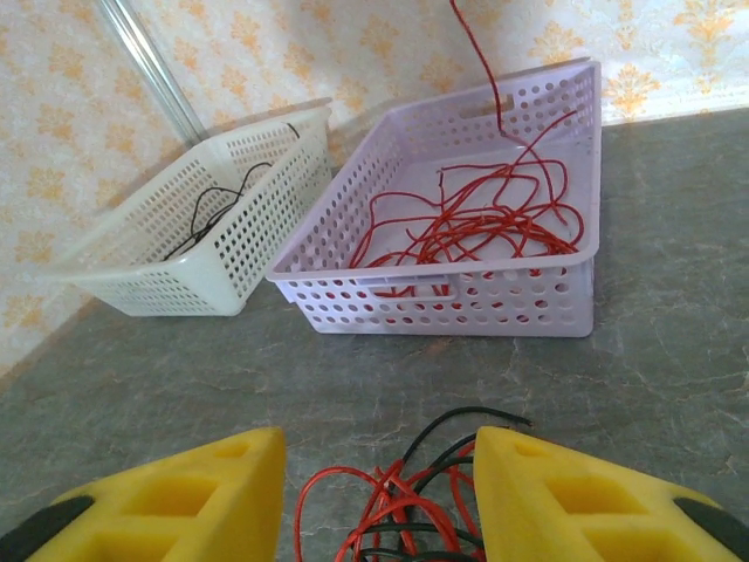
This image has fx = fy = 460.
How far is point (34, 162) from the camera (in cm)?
65.7
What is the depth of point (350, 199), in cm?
49.8
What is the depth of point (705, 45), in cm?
45.3
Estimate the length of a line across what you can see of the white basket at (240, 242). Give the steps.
Actual span ≈ 34.5 cm
Edges: (120, 310), (326, 129)
Span in pixels = sqrt((326 - 120)^2 + (310 - 129)^2) = 274 px
